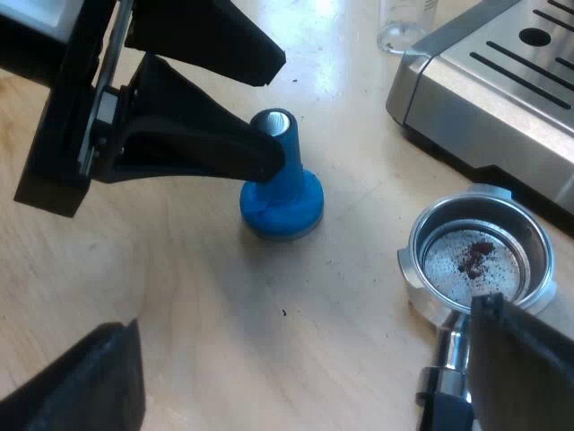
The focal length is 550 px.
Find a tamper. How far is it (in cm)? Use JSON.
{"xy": [281, 197], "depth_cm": 30.7}
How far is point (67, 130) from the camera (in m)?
0.179
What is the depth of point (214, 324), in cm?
29.1
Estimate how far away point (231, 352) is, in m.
0.281
